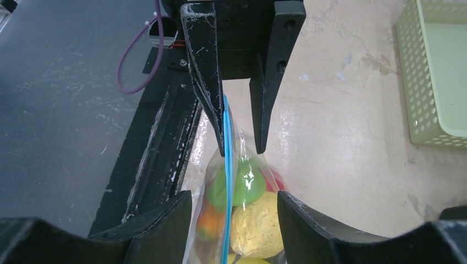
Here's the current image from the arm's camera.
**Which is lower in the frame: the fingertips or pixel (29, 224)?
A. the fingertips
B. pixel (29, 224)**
B

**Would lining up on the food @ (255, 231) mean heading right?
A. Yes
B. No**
A

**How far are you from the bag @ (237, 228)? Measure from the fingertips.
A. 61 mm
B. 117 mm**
B

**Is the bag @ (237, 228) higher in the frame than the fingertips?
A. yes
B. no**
B

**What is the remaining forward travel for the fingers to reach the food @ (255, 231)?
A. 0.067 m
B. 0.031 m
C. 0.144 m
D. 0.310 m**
B

